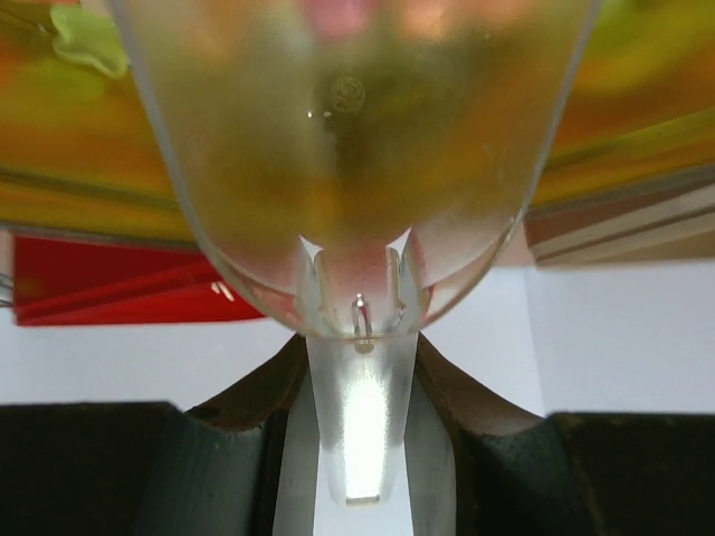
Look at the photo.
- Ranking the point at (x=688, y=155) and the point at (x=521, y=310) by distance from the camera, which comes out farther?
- Looking at the point at (x=688, y=155) and the point at (x=521, y=310), the one further back is the point at (x=521, y=310).
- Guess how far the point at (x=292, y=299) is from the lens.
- The point at (x=292, y=299) lies at roughly 8.8 centimeters from the camera.
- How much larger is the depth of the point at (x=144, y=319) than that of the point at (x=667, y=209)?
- Seen from the camera, the point at (x=144, y=319) lies further off than the point at (x=667, y=209) by about 16.9 centimeters.
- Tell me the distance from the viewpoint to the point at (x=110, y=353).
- The distance from the camera to the point at (x=110, y=353) is 54.3 centimeters.
